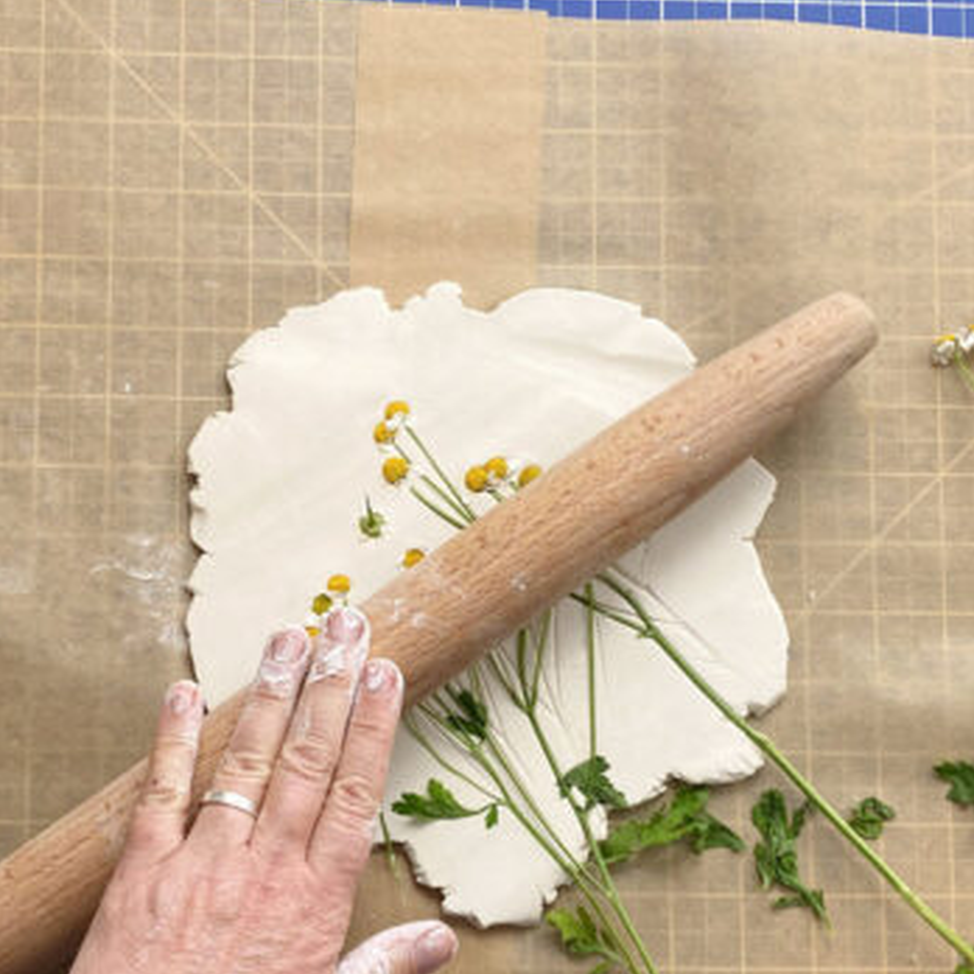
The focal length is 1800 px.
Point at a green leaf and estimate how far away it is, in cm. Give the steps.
Pixel: (670, 829)
Edges: (597, 846), (723, 821)
Size in the image = √((723 − 597)² + (846 − 821)²) = 128 px
Physical size ≈ 4.3 cm
Distance from the camera = focal length × physical size ÷ size in the image = 1800 × 4.3 ÷ 128 = 60.5 cm
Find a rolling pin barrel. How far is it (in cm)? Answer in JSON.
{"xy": [404, 631], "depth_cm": 55.9}
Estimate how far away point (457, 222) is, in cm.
61.7
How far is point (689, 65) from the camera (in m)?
0.62
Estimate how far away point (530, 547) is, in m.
0.56
